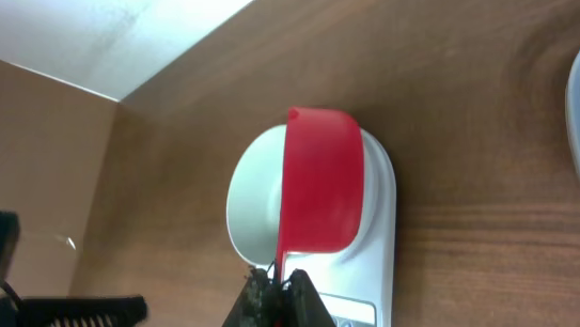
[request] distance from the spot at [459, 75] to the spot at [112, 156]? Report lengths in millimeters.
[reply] roughly 868 millimeters
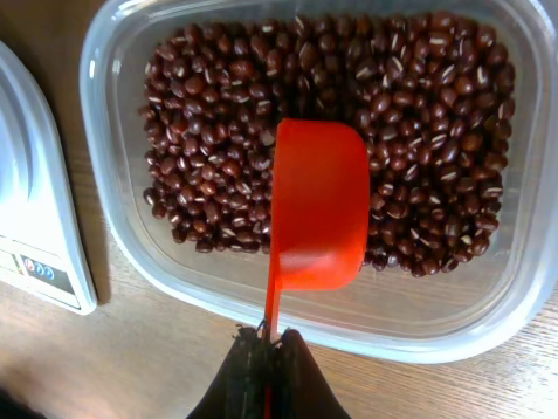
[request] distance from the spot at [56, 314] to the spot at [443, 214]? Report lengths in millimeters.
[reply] roughly 379 millimeters
